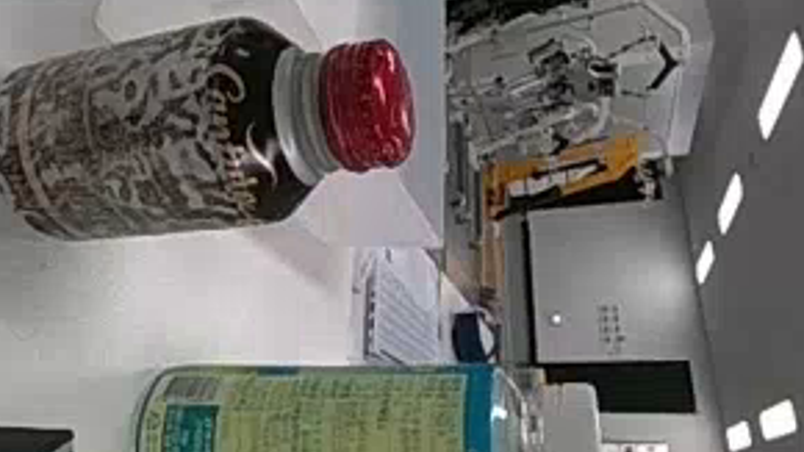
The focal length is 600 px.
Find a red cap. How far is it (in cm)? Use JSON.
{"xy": [370, 115], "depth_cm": 16.4}
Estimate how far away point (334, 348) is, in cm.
45.0
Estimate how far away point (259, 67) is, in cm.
16.8
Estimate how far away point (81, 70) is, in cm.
18.2
